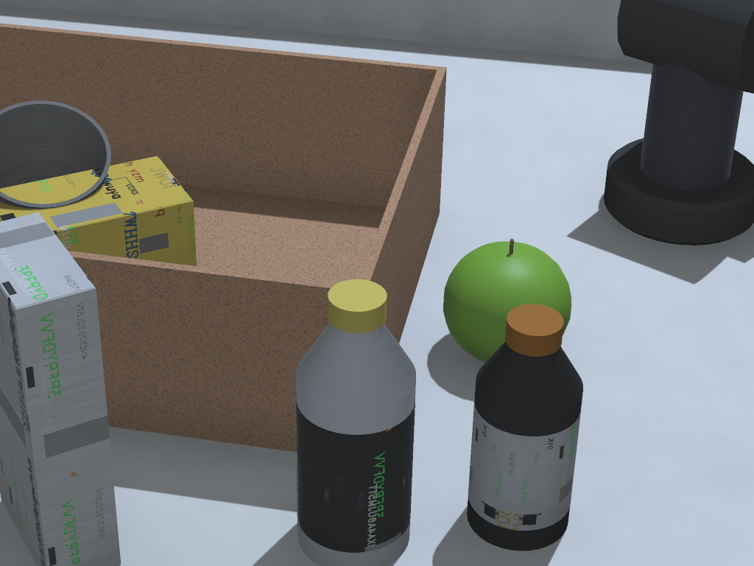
Of the bottle near [355, 434] and the point at [357, 150], the one sitting further away is the point at [357, 150].
The estimated distance from the box near [53, 402] to the bottle near [355, 434] is 0.153 meters.
Of the point at [711, 93] and the box near [53, 402], nearest the camera position is the box near [53, 402].
The straight-line distance between the point at [226, 145] and the point at [132, 149] is 0.075 meters.
The distance between the camera and the point at [99, 107] comes out to 1.188 meters.
The distance from the camera to the point at [553, 162] is 1.259 meters.
From the lens, the point at [226, 145] is about 1.185 meters away.
The picture puts the point at [331, 60] at a depth of 1.130 meters.
